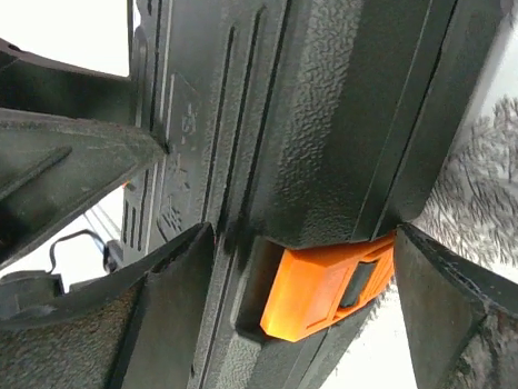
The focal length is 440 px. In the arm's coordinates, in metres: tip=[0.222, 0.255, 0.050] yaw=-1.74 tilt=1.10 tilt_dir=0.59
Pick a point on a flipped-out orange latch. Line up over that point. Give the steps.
Flipped-out orange latch: pixel (324, 285)
Spot straight below the gripper: (302, 233)
Offset right in the picture ≈ 0.019 m
Offset up in the picture ≈ -0.011 m
Picture right, in the arm's axes = (cos(yaw), sin(yaw)) = (cos(-1.74), sin(-1.74)) = (-0.168, -0.986)
Picture up, in the arm's axes = (-sin(yaw), cos(yaw)) = (0.986, -0.168)
Move = offset right × picture right + offset up × picture up = 0.019 × (-0.168, -0.986) + (-0.011) × (0.986, -0.168) = (-0.014, -0.017) m
Goal = tip + move = (0.222, 0.255) + (-0.014, -0.017) = (0.208, 0.238) m
Distance to move = √((-0.014)² + (-0.017)²) = 0.022 m
Lined up already (within 0.02 m)? 0.022 ≥ 0.02, so no
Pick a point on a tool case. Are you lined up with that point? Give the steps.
Tool case: pixel (311, 41)
Spot straight below the gripper: (302, 233)
Offset right in the picture ≈ 0.036 m
Offset up in the picture ≈ 0.058 m
Picture right, in the arm's axes = (cos(yaw), sin(yaw)) = (cos(-1.74), sin(-1.74)) = (-0.168, -0.986)
Picture up, in the arm's axes = (-sin(yaw), cos(yaw)) = (0.986, -0.168)
Move = offset right × picture right + offset up × picture up = 0.036 × (-0.168, -0.986) + 0.058 × (0.986, -0.168) = (0.051, -0.045) m
Goal = tip + move = (0.222, 0.255) + (0.051, -0.045) = (0.273, 0.210) m
Distance to move = √(0.051² + (-0.045)²) = 0.068 m
Lined up (within 0.02 m)? 0.068 ≥ 0.02, so no
